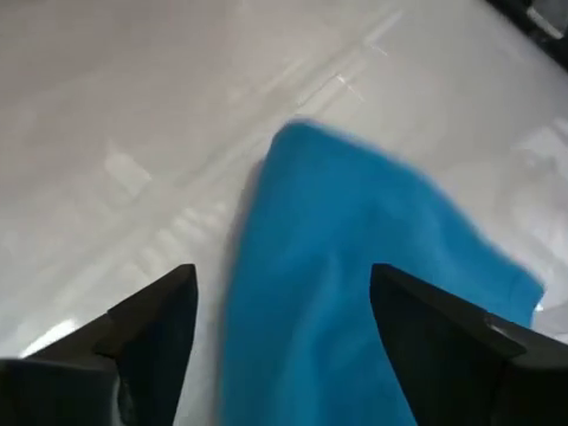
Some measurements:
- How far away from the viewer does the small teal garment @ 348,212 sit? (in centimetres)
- The camera is 21.8 cm from the small teal garment @ 348,212.
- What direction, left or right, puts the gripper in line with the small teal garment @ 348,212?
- Hmm, right.
